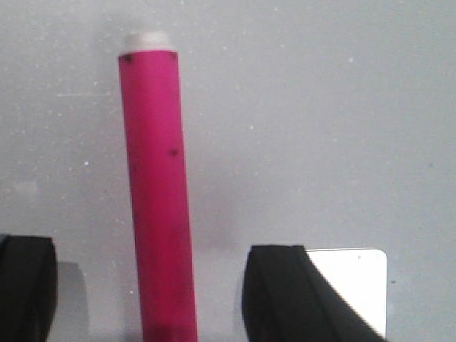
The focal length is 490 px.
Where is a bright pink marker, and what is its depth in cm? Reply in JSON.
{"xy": [149, 68], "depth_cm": 12.3}
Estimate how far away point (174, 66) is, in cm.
12.6
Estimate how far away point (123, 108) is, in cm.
12.9
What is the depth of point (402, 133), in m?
0.144
